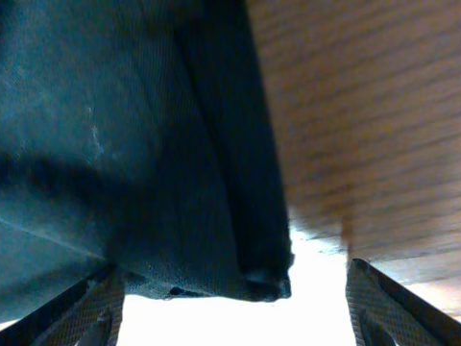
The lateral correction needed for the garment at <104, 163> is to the left.
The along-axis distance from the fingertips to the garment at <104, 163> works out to twelve millimetres.
